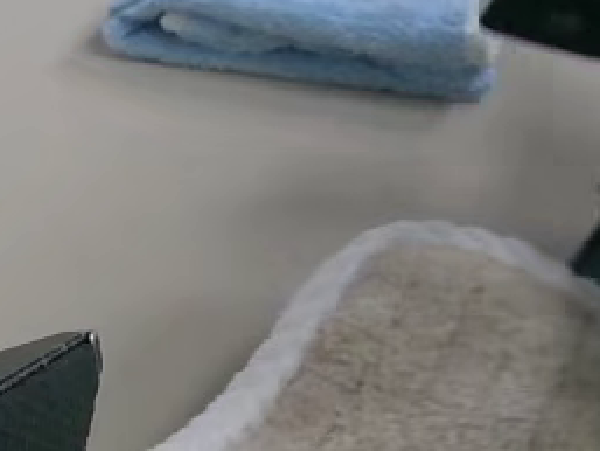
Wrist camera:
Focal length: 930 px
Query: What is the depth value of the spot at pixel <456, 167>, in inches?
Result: Around 12.6 inches.
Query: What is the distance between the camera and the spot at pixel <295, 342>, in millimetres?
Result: Around 196 millimetres.
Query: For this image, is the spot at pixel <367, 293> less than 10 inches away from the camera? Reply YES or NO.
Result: YES
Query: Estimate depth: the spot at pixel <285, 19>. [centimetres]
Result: 35.9 centimetres, roughly.
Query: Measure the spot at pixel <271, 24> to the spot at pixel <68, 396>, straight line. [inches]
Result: Around 11.2 inches, point to point.
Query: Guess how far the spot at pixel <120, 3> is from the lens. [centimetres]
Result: Maybe 37.8 centimetres.
